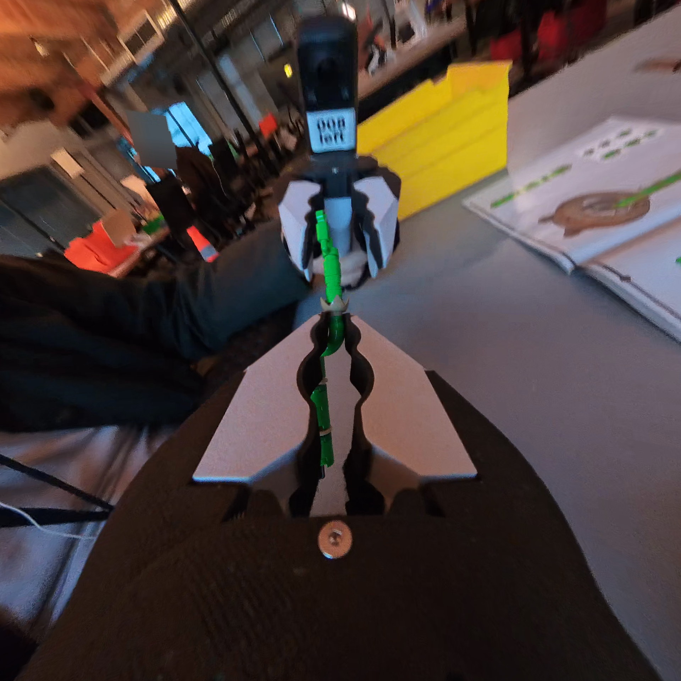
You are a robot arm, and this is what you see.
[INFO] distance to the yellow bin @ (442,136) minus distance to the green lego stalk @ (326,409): 19.0 cm.
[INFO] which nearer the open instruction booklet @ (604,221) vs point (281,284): The open instruction booklet @ (604,221).
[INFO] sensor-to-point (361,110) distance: 136.4 cm.
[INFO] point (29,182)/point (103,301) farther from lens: Point (29,182).
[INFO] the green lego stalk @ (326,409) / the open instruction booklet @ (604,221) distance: 26.8 cm.
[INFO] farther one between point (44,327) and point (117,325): Point (117,325).
